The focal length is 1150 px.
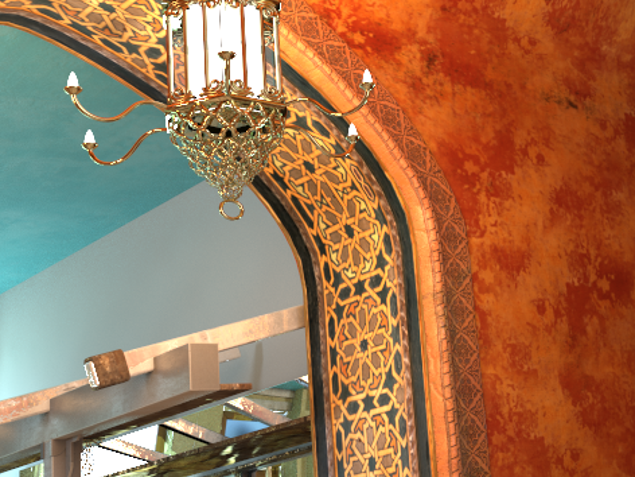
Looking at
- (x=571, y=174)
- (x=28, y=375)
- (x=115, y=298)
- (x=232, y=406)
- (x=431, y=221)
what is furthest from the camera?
(x=28, y=375)

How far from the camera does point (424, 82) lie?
6908mm

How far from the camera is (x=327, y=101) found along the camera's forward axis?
6.55 meters

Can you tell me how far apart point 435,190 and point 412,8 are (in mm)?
1124

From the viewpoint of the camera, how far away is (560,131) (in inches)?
295

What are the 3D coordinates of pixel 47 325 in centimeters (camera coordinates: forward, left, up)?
(1201, 238, -81)

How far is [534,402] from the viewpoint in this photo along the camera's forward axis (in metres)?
6.75

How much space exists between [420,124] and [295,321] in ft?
5.02

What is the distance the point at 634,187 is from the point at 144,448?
461cm

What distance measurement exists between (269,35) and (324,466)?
3.09 m

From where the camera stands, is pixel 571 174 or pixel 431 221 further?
pixel 571 174

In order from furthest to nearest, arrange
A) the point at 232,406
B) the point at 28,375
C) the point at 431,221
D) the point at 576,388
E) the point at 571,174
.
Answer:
the point at 28,375
the point at 232,406
the point at 571,174
the point at 576,388
the point at 431,221

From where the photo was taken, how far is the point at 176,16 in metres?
4.92

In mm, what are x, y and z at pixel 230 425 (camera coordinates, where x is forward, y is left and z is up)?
(9059, 560, -1375)

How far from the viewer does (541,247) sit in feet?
23.3

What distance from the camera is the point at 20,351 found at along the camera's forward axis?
12.4 meters

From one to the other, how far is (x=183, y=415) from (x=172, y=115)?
207 inches

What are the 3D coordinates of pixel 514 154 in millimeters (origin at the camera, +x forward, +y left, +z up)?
(7186, -1203, 527)

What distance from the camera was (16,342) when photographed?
1255 centimetres

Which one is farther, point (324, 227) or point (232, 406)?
point (232, 406)

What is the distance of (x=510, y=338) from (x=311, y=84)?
186cm

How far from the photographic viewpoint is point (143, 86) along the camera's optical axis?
7.13 metres
